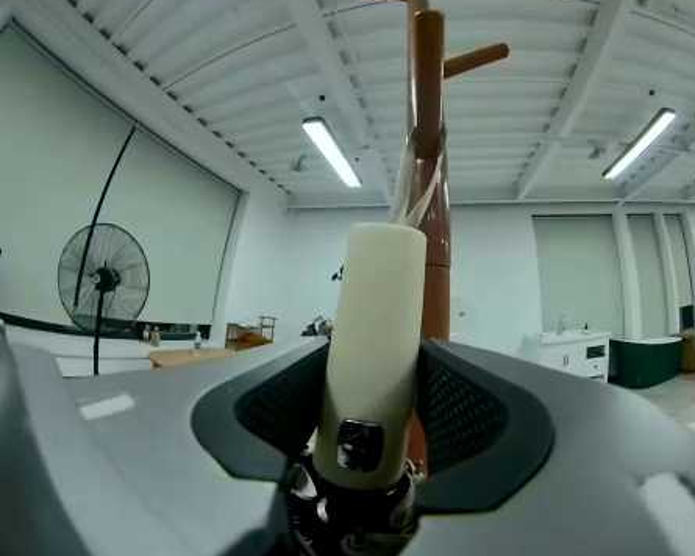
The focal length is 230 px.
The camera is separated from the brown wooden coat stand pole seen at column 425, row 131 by 126 millimetres.
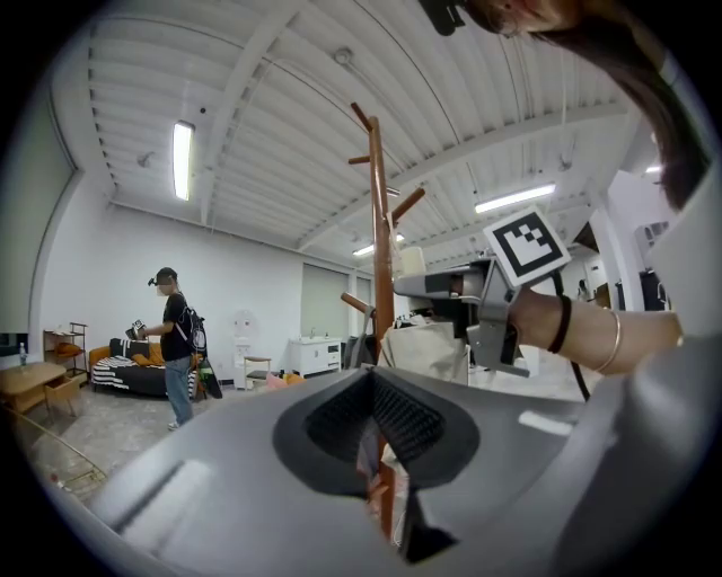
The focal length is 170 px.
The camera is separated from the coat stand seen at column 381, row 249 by 291 millimetres.
